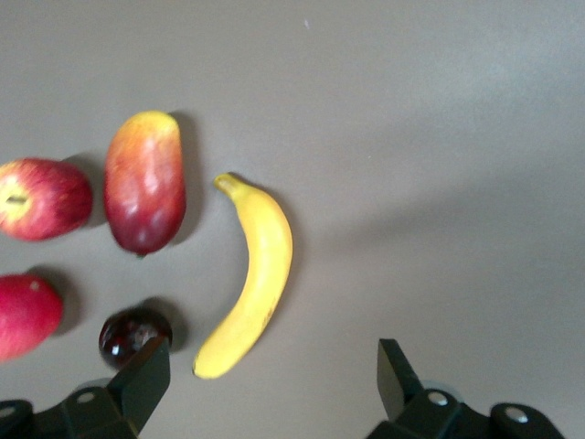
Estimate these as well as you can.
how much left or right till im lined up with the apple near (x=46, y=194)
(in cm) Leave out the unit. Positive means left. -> 19
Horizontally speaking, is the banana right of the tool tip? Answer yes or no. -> no
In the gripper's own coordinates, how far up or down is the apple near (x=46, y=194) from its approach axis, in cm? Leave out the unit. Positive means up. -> 7
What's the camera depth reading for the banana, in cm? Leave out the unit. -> 30
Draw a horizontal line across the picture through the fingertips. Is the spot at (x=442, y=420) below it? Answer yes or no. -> yes
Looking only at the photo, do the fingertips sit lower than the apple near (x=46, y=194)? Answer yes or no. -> yes
